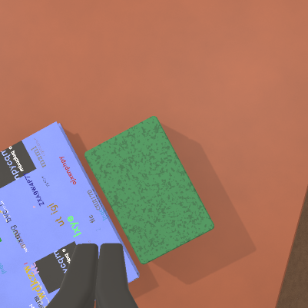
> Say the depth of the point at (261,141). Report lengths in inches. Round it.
13 in
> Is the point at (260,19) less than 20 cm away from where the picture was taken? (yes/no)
no
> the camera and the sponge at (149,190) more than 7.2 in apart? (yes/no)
yes
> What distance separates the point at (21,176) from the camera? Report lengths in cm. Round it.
31 cm
